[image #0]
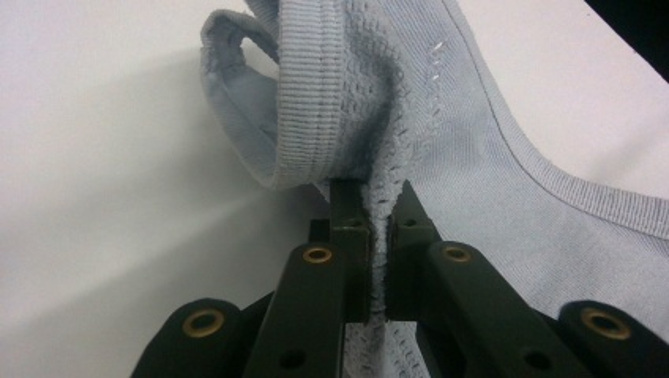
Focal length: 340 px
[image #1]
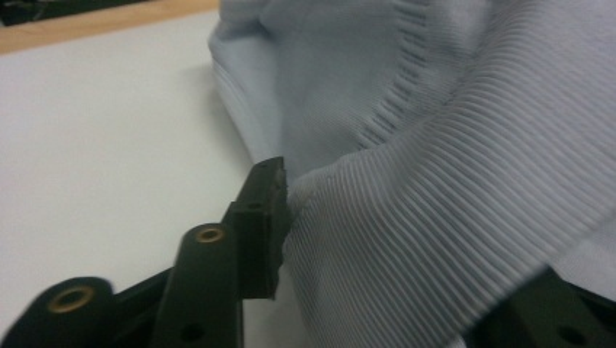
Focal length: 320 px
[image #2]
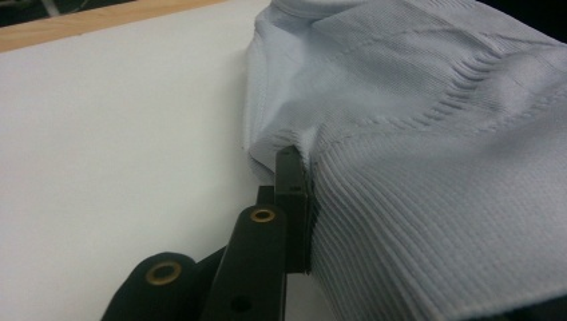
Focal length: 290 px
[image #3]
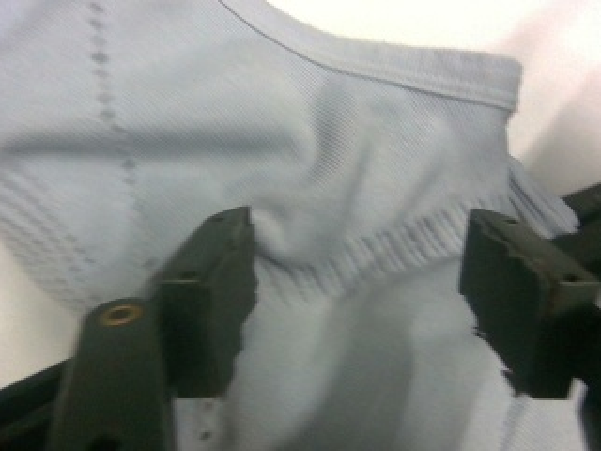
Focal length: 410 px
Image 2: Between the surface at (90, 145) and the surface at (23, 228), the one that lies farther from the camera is the surface at (90, 145).
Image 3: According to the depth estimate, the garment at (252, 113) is 0.147 metres from the camera.
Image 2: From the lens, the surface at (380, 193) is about 0.076 metres away.
